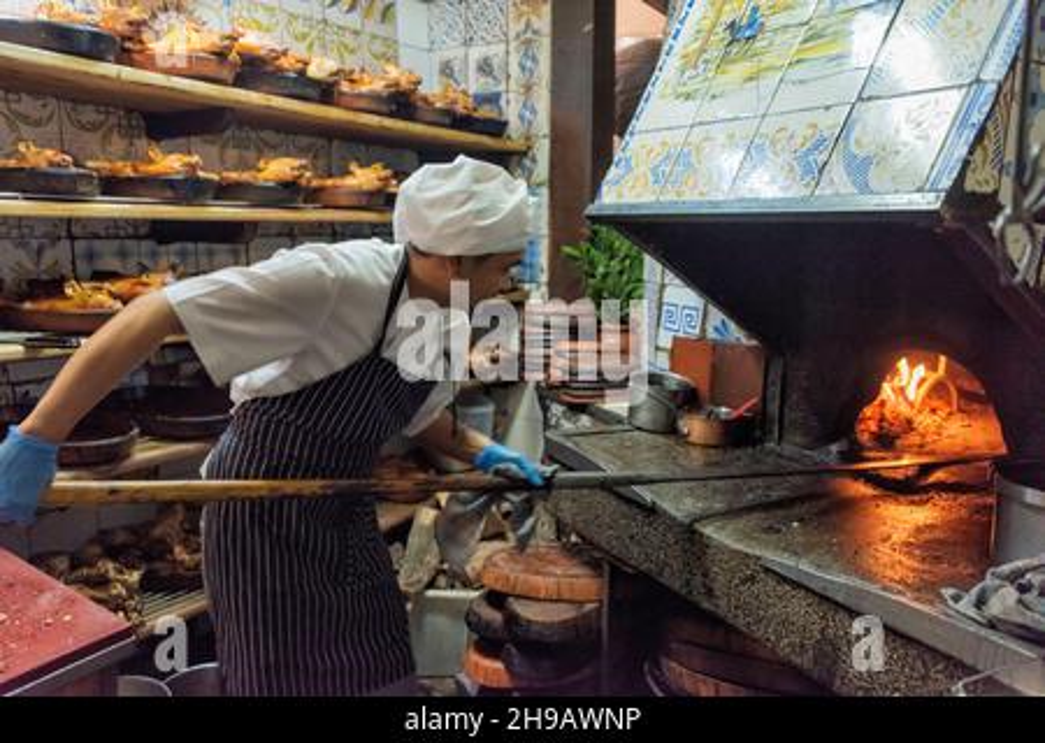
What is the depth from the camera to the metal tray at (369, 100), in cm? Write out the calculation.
Edge pixels: (332, 98), (406, 103)
True size across the line of sight ≈ 31.4 cm
Apparent size = √((406 − 332)² + (103 − 98)²) = 74 px
Focal length ≈ 790 px
Depth = focal length × true size ÷ apparent size = 790 × 31.4 ÷ 74 = 335.2 cm
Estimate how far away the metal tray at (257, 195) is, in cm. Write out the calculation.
Edge pixels: (215, 192), (300, 196)
True size across the line of sight ≈ 32.4 cm
Apparent size = √((300 − 215)² + (196 − 192)²) = 85 px
Depth = focal length × true size ÷ apparent size = 790 × 32.4 ÷ 85 = 301.1 cm
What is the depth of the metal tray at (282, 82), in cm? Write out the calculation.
Edge pixels: (236, 75), (331, 94)
True size across the line of sight ≈ 37.1 cm
Apparent size = √((331 − 236)² + (94 − 75)²) = 97 px
Depth = focal length × true size ÷ apparent size = 790 × 37.1 ÷ 97 = 302.2 cm
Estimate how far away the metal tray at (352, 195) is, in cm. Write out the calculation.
Edge pixels: (307, 195), (387, 196)
True size across the line of sight ≈ 33.7 cm
Apparent size = √((387 − 307)² + (196 − 195)²) = 80 px
Depth = focal length × true size ÷ apparent size = 790 × 33.7 ÷ 80 = 332.8 cm
